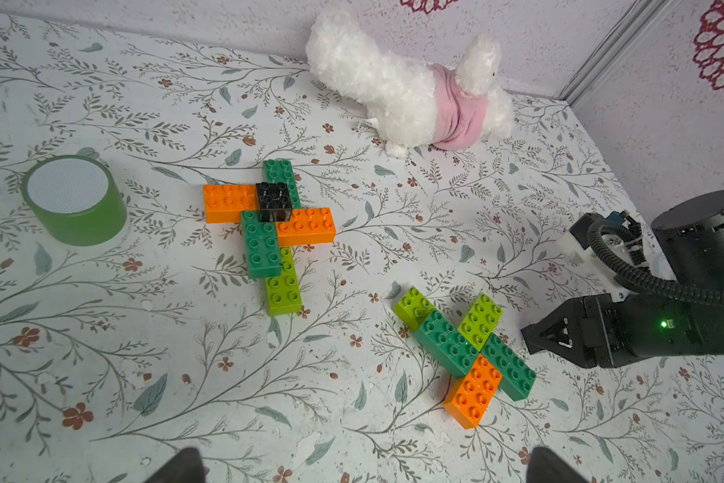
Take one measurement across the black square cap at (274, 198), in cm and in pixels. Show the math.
Physical size ≈ 3.7 cm
Edge pixels: (273, 183), (276, 221)
Apparent size = √((276 − 273)² + (221 − 183)²) = 38 px
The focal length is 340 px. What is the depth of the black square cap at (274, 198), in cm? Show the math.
Distance = focal length × physical size ÷ apparent size = 340 × 3.7 ÷ 38 = 33.1 cm
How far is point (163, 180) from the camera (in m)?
0.372
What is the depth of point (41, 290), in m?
0.290
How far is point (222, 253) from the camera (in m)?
0.357
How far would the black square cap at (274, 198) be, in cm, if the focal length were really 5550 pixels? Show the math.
Distance = focal length × physical size ÷ apparent size = 5550 × 3.7 ÷ 38 = 540.4 cm
